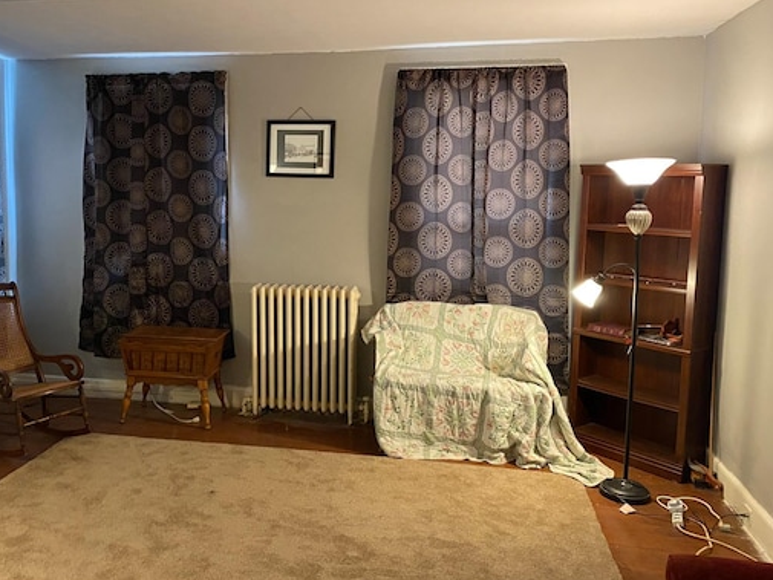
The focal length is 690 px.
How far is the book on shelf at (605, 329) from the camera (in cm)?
389.2
